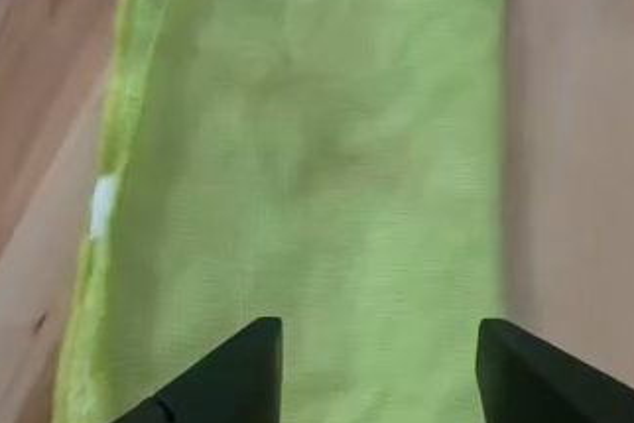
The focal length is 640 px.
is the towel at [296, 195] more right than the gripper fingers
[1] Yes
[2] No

2

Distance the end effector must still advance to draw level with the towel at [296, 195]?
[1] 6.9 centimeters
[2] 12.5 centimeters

2

